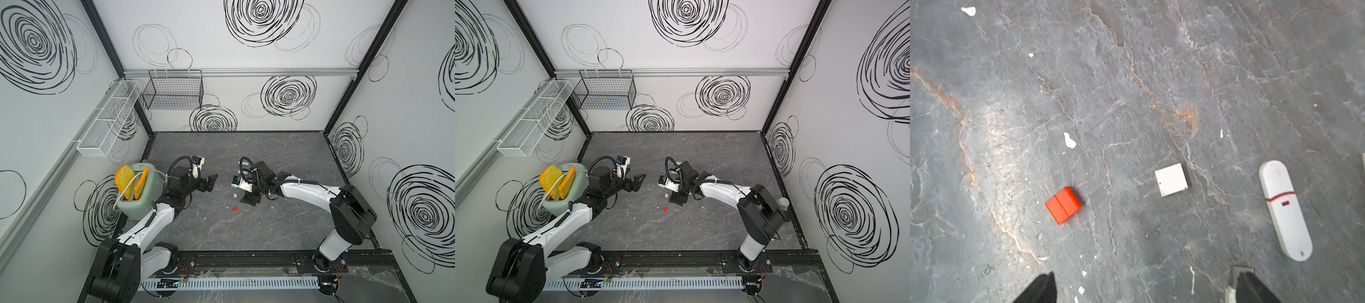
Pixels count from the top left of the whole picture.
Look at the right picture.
Query: Could you estimate how far the white cap near (1172, 180) is from the camera?
A) 0.05 m
B) 0.09 m
C) 0.16 m
Result: C
Query: Quick check: width of the red-striped drive near (1285, 210)?
A) 0.02 m
B) 0.15 m
C) 0.08 m
D) 0.04 m
Result: A
